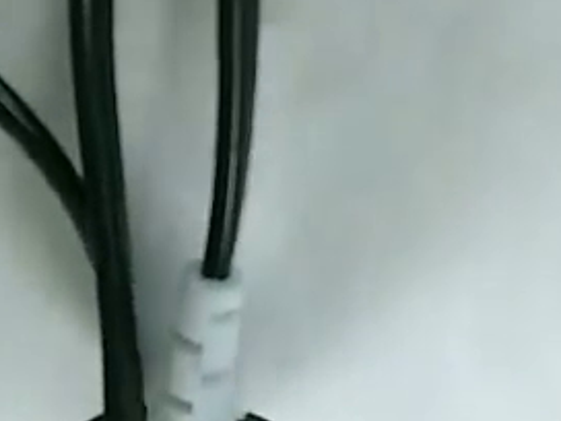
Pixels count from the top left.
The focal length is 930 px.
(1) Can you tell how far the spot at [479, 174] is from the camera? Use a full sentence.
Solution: The z-distance from the camera to the spot at [479, 174] is 109 millimeters.
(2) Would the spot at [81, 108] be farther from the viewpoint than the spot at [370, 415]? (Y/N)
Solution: N
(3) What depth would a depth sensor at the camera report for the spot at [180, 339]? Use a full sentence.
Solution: The z-distance from the camera to the spot at [180, 339] is 113 millimeters.
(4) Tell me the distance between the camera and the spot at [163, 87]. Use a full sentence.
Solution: The range from the camera to the spot at [163, 87] is 108 millimeters.
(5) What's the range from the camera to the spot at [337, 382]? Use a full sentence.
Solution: The distance between the lens and the spot at [337, 382] is 125 millimeters.
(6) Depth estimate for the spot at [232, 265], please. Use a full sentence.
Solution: The z-distance from the camera to the spot at [232, 265] is 114 millimeters.
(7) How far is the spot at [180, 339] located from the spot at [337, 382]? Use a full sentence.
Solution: The spot at [337, 382] lies at a distance from the spot at [180, 339] of about 24 millimeters.
